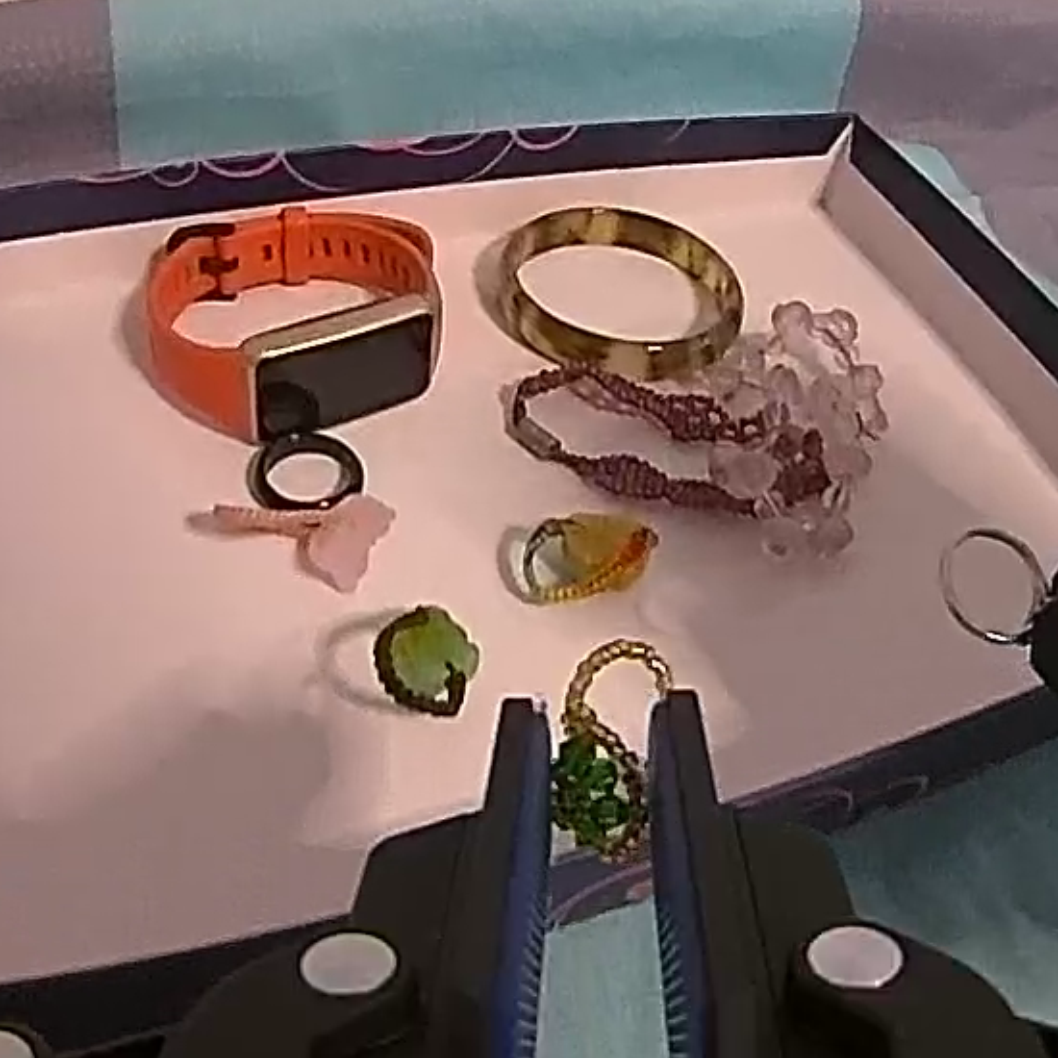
<question>I'm about to grab the orange smartwatch. How wide is it?</question>
<answer>6.2 cm</answer>
<question>What is the distance between the camera and the orange smartwatch?</question>
<answer>23.9 cm</answer>
